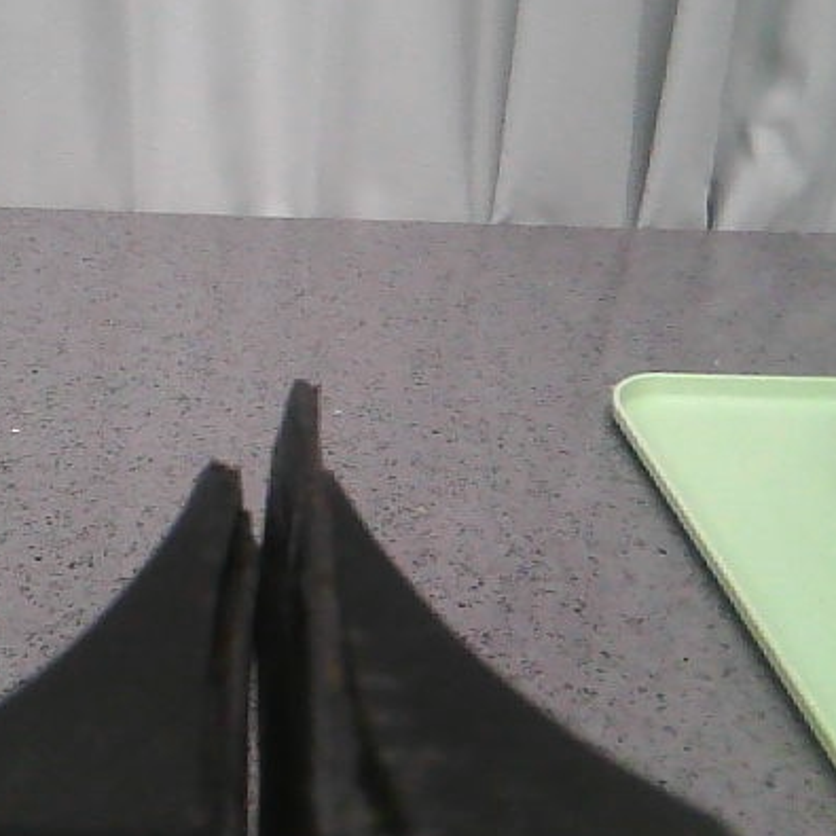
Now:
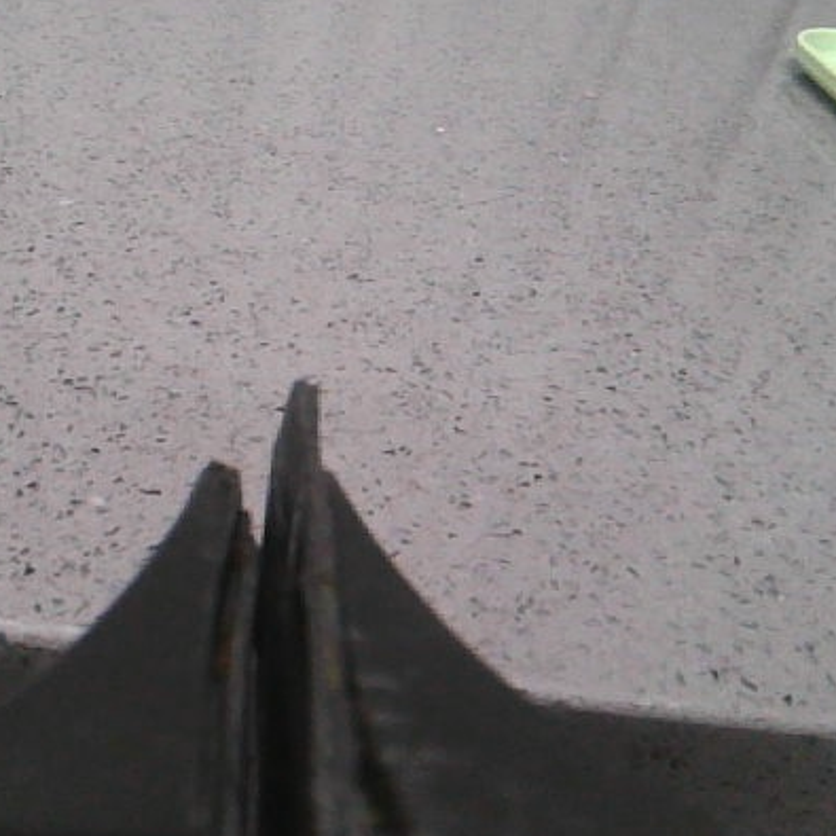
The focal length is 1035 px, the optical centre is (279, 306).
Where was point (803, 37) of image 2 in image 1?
[618, 388]
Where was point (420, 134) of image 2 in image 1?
hidden
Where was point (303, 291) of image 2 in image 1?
out of view
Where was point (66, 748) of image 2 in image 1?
on the gripper
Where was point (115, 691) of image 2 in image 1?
on the gripper
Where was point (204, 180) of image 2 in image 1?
hidden
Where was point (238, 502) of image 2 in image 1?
on the gripper
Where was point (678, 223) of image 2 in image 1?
hidden
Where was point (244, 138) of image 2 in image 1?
hidden
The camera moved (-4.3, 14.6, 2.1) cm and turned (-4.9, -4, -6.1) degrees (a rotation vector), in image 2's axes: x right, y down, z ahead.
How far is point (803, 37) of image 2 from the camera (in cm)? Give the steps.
In image 1: (618, 388)
Lens distortion: small
Corrected for the turn = (618, 388) rotated by (4.9, 4, 6.1) degrees = (692, 341)
Parallax in y = 341 − 37 = 304 px
Pixels from centre = 341 − 306 = 35 px
Depth = (focal length × move down − pixels from centre × move ahead) / parallax = (1035 × 14.6 − 35 × 2.1) / 304 = (15111 − 73.5) / 304 = 15037.5 / 304 = 49.5 cm
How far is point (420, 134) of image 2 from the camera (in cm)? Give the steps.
In image 1: hidden, so can't triangulate
Estimated depth ≈ 37.1 cm
